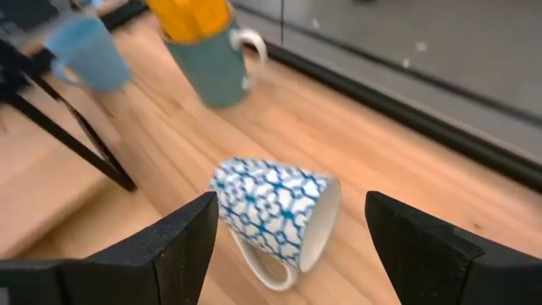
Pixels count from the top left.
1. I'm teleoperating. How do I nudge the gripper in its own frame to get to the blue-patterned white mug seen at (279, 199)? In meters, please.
Move the gripper 0.003 m to the left, 0.047 m down and 0.084 m forward.
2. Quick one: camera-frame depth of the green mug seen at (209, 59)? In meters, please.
Around 0.332 m.
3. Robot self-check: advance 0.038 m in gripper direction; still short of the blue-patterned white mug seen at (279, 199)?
yes
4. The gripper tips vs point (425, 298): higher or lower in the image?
The gripper tips are higher in the image.
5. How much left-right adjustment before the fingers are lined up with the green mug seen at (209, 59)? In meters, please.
0.083 m to the left, more or less.
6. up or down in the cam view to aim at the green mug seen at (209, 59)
The gripper should go up.
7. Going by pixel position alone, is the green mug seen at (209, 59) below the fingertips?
No.
